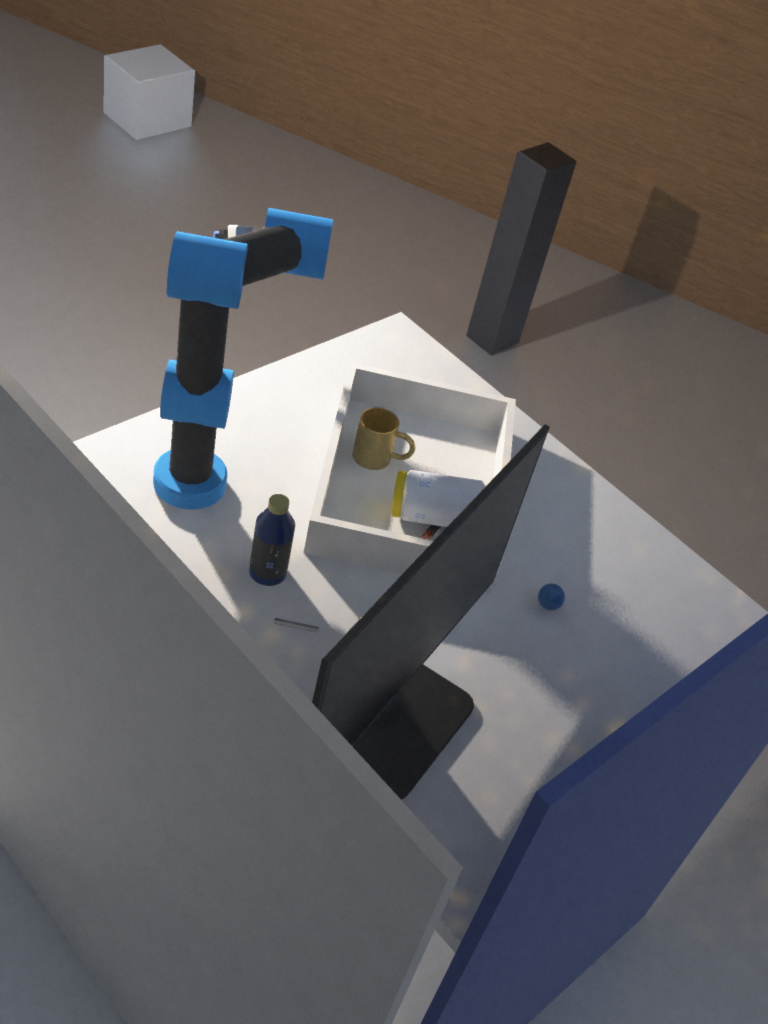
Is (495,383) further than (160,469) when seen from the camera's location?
Yes

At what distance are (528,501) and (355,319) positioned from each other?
1.937 metres

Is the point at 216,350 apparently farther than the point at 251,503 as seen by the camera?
No

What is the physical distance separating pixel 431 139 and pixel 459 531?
323.8 cm

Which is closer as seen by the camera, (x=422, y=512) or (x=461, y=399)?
(x=422, y=512)

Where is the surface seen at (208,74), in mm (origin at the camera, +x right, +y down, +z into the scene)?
(-678, -1689, 4638)

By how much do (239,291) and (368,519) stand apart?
0.479 metres

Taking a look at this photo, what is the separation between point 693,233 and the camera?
4.126m

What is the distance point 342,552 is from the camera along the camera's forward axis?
1.865m

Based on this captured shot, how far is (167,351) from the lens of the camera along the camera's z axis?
3586mm

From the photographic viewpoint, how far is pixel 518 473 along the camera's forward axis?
1.553m

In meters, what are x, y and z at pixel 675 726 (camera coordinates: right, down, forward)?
(0.337, 0.248, 1.390)

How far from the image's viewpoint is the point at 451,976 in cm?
150.4

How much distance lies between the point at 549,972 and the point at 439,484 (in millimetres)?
874

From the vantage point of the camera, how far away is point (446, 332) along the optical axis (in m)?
3.898

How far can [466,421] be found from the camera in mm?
2151

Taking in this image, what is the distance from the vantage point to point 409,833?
1128 mm
